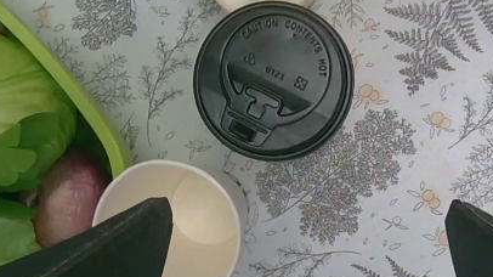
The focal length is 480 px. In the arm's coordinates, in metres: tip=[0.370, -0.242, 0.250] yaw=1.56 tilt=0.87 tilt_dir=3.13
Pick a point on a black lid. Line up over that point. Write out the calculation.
Black lid: at (272, 73)
Where the gripper would land: (313, 174)
Offset right in the picture ~ -0.023 m
Offset up in the picture ~ 0.060 m
Picture right, in the arm's axes = (cos(yaw), sin(yaw)) = (cos(1.56), sin(1.56)) = (0.011, 1.000)
Picture up, in the arm's axes = (-sin(yaw), cos(yaw)) = (-1.000, 0.011)
Move = offset right * picture right + offset up * picture up = -0.023 * (0.011, 1.000) + 0.060 * (-1.000, 0.011) = (-0.060, -0.022) m
Target = tip + move = (0.370, -0.242) + (-0.060, -0.022) = (0.310, -0.264) m
Distance to move = sqrt((-0.060)**2 + (-0.022)**2) = 0.064 m
Lined up before moving (within 0.02 m)? 0.064 >= 0.02, so no
